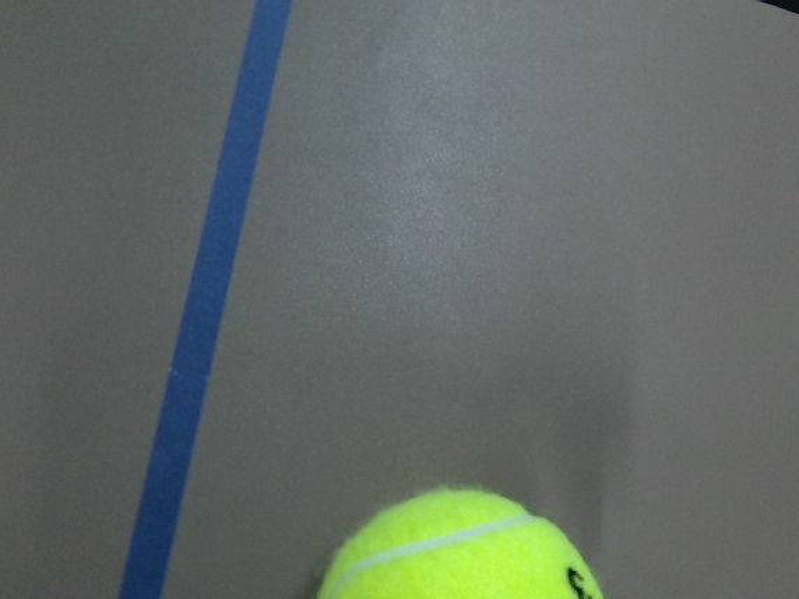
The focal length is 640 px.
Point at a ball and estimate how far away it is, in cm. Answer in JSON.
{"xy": [468, 588], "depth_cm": 12.9}
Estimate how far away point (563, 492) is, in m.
0.199
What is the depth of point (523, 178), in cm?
21.3
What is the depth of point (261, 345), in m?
0.185
